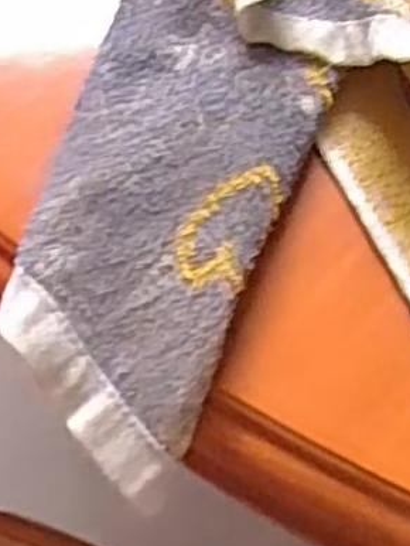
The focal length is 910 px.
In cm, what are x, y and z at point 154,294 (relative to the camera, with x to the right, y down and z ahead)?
(-1.4, 0.6, 26.6)

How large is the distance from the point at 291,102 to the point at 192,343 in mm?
84

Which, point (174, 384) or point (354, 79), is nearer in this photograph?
point (174, 384)

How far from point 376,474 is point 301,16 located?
0.151 meters

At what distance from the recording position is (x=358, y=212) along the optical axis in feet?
0.934

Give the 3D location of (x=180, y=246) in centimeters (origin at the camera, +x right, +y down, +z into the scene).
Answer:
(-0.7, -0.8, 26.7)

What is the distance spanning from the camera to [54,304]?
0.863 ft

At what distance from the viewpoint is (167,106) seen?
0.281m

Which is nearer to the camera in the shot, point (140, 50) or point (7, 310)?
point (7, 310)

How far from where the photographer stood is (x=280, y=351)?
274 millimetres

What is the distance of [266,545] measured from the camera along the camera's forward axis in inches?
44.61

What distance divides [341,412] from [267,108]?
0.094 meters

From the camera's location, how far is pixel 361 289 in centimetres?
27.8

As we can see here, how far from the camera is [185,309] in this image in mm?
262

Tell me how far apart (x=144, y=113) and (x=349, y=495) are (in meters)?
0.126

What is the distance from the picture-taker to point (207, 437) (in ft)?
0.881

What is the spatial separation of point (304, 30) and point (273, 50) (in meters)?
0.014

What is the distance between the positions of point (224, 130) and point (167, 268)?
0.045 m

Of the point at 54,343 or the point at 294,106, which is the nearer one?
the point at 54,343

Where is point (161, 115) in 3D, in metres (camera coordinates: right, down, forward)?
(-0.013, -0.049, 0.279)

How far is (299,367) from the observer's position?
27.1cm
